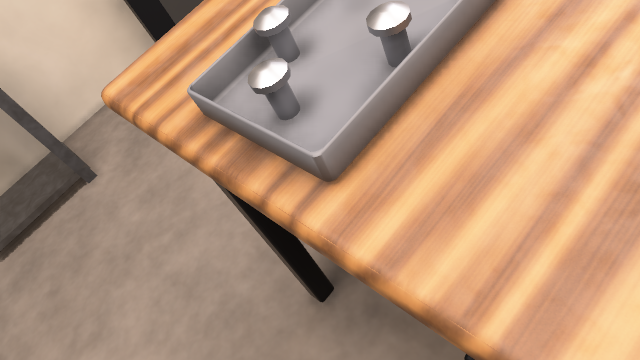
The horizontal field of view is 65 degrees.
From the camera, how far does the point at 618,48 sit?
516 mm

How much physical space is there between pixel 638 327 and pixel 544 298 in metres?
0.064

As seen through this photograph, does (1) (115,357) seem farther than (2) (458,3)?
Yes

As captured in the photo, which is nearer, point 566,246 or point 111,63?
point 566,246

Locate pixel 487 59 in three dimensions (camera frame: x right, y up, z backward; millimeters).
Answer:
(192, 138, -572)

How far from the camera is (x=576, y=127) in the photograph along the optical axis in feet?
1.566

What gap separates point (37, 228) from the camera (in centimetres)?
209.8

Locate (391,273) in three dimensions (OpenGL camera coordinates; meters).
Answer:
(0.065, -0.085, -0.454)

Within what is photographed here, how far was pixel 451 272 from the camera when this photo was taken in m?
0.434

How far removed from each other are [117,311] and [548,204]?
61.82 inches

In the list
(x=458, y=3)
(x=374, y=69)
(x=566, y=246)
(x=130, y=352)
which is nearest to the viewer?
(x=566, y=246)

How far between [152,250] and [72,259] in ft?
1.210

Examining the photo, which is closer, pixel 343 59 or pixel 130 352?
pixel 343 59

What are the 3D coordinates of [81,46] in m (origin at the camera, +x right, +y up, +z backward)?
(-1.115, 0.624, -2.335)

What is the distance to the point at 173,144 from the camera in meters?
0.696

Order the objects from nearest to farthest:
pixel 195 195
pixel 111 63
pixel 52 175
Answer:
1. pixel 195 195
2. pixel 52 175
3. pixel 111 63

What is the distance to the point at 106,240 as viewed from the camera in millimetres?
1903

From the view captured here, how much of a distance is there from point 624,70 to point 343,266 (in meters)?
0.341

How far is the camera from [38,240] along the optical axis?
2047 millimetres

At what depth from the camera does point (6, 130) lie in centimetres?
225.1

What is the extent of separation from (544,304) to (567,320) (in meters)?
0.019

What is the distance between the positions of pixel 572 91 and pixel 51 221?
2121mm

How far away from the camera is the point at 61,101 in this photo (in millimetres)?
2367
